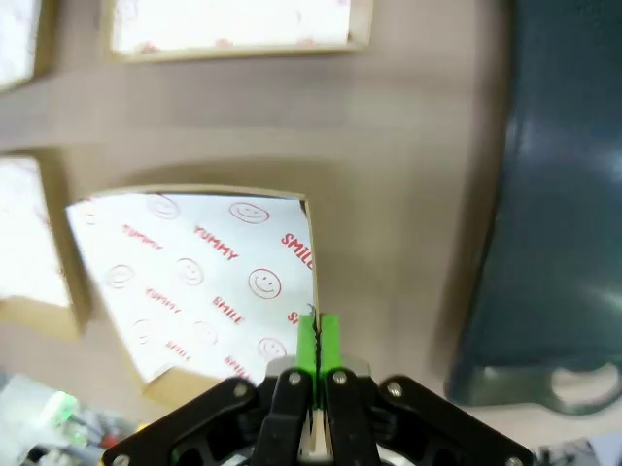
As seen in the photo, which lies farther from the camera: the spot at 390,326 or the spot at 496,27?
the spot at 390,326
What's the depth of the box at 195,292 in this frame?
177 mm
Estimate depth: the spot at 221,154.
188 mm
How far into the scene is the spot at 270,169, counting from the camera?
188 mm
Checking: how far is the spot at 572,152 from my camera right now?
158 mm
